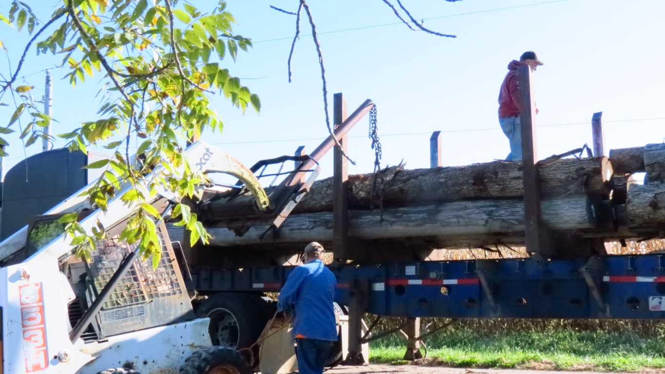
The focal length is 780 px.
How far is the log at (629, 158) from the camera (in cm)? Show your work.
Edge pixels: (609, 159), (643, 159)
Physical size: about 33.1 cm
Apparent size = 643 - 609 = 34 px
Distance from the camera = focal length * physical size / apparent size = 780 * 33.1 / 34 = 759.4 cm
